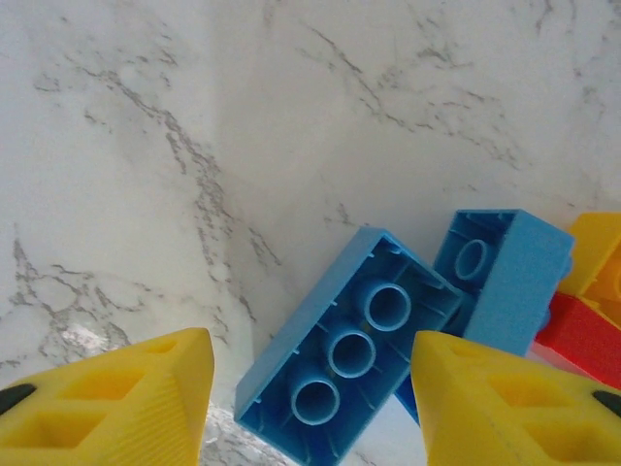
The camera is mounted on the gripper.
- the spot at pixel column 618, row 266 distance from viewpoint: 11.4 cm.
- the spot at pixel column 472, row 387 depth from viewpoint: 6.5 cm.
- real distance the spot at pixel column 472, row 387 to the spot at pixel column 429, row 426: 2.5 cm.
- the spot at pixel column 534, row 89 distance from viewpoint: 13.2 cm.
